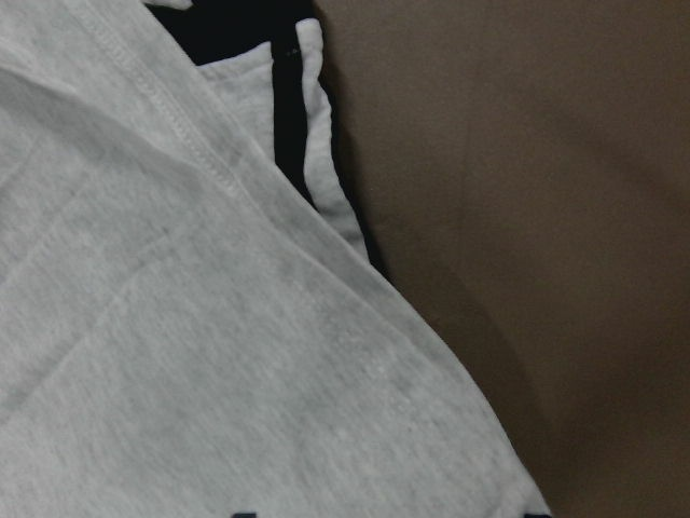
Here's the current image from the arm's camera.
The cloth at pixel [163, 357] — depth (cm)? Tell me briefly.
Looks like 17.0 cm.
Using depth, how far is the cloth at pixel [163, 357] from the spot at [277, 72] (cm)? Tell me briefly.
Around 10.3 cm, point to point.
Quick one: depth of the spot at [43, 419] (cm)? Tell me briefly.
Around 18.2 cm.
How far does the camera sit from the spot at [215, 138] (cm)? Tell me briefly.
16.5 cm, roughly.
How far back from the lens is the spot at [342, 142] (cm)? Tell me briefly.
16.2 cm from the camera.
